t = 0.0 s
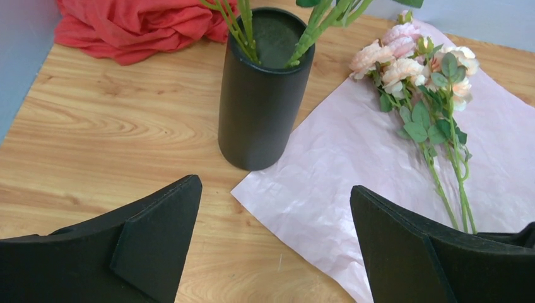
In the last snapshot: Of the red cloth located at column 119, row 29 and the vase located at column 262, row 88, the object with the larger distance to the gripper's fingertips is the red cloth.
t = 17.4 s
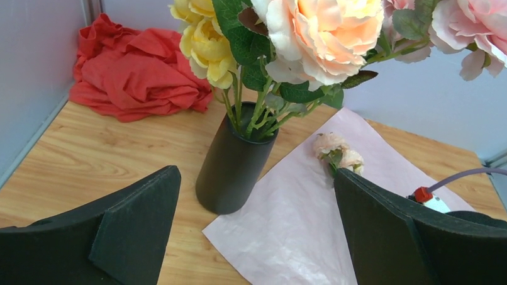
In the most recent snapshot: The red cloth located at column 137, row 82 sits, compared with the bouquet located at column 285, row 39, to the left in the photo.
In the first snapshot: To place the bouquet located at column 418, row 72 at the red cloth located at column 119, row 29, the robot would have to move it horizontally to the left in the image.
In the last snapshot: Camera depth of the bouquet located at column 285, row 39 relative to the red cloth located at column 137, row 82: closer.
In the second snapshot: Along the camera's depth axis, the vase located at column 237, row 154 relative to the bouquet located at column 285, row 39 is farther.
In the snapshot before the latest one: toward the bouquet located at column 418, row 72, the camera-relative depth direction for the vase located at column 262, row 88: farther
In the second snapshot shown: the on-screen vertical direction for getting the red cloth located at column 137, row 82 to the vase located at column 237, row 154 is down
